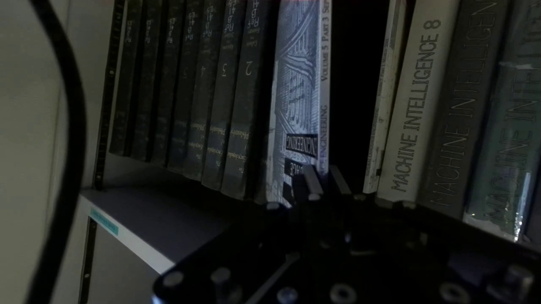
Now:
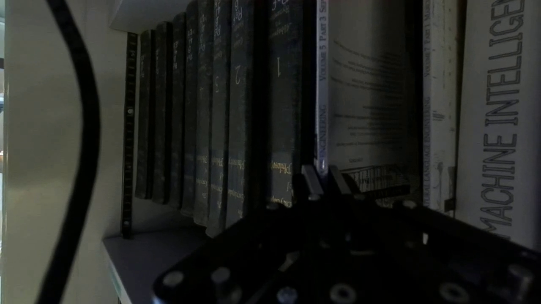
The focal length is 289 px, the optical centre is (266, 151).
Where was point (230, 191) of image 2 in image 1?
[231, 153]
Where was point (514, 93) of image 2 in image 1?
[419, 113]
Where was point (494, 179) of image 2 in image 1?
[403, 159]
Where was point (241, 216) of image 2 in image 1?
[241, 173]
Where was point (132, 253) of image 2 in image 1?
[113, 202]
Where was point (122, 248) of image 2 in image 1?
[101, 198]
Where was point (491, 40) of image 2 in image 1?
[413, 81]
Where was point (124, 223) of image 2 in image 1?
[96, 177]
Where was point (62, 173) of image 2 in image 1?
[38, 123]
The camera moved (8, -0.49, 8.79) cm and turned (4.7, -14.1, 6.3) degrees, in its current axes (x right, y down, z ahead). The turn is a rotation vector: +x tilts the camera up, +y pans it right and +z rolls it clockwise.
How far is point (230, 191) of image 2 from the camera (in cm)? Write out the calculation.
Same point in image 1: (231, 153)
Lens distortion: small
Without the rotation = (231, 153) rotated by (-4.7, 14.1, -6.3) degrees = (304, 177)
Shift in x = 304 - 230 = 74 px
Pixels from centre = 304 - 266 = 38 px
Depth = (focal length * move right - pixels from centre * move ahead) / shift = (289 * 8 - 38 * 8.79) / 74 = (2312 - 334.02) / 74 = 1977.98 / 74 = 26.7 cm
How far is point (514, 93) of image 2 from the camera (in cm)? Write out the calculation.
Same point in image 1: (419, 113)
Lens distortion: small
Without the rotation = (419, 113) rotated by (-4.7, 14.1, -6.3) degrees = (518, 108)
Shift in y = 108 - 93 = 15 px
Pixels from centre = 108 - 151 = -43 px
Depth = (focal length * move down - pixels from centre * move ahead) / shift = (289 * (-0.49) - (-43) * 8.79) / 15 = (-141.61 - (-377.97)) / 15 = 236.36 / 15 = 15.8 cm
